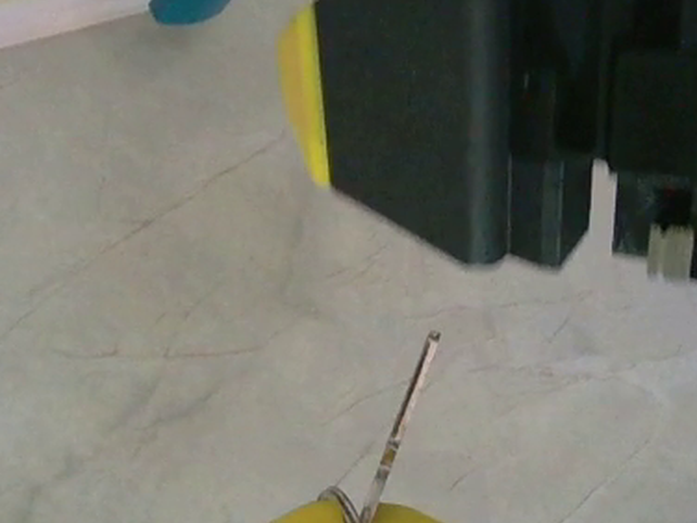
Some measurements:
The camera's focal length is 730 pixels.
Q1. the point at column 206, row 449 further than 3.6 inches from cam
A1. Yes.

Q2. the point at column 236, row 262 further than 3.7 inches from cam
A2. Yes.

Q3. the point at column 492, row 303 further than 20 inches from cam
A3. No.

